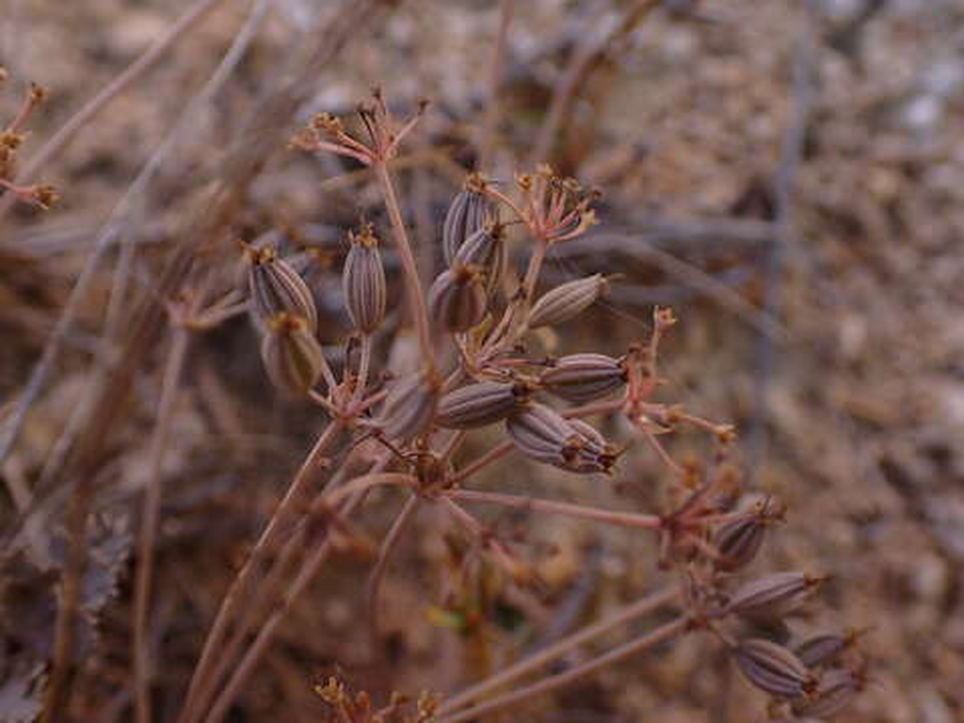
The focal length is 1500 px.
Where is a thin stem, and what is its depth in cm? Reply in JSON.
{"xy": [561, 647], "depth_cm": 9.3}
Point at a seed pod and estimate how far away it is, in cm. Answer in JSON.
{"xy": [364, 282], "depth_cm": 8.3}
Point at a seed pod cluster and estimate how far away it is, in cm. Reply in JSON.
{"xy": [559, 440], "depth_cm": 7.9}
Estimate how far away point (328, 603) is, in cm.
11.4
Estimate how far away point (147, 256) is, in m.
0.12
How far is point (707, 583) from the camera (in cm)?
8.7
